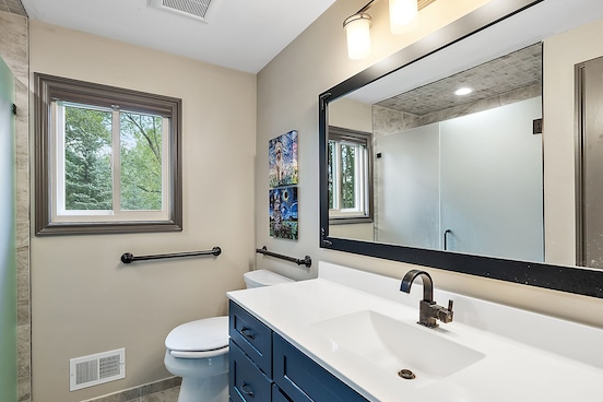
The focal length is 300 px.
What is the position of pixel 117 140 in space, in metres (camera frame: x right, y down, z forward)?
(-1.27, -0.42, 2.07)

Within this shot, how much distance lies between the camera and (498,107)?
965mm

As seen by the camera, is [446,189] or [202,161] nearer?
[446,189]

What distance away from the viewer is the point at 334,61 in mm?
1648

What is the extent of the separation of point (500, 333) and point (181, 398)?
5.47ft

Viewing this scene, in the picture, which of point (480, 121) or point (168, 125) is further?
point (168, 125)

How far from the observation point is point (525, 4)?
2.88 ft

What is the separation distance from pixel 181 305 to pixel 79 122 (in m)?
1.41

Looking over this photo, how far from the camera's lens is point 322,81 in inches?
68.2

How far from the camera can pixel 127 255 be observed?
1.98 m

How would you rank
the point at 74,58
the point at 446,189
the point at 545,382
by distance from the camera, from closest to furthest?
the point at 545,382 → the point at 446,189 → the point at 74,58

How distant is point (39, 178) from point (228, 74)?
145cm

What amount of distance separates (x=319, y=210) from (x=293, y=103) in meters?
0.76

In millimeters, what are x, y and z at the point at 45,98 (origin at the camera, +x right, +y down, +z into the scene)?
(-1523, -606, 1794)

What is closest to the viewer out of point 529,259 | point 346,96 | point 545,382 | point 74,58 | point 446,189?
point 545,382

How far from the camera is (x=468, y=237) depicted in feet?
3.36

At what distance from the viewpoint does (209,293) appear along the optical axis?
7.43ft

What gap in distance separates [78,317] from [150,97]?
1497 mm

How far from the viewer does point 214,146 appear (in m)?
2.33

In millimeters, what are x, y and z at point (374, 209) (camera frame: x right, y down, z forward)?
(339, 39, 1406)

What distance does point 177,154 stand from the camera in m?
2.16

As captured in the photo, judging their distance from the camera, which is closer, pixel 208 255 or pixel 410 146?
pixel 410 146

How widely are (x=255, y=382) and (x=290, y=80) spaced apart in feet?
5.78
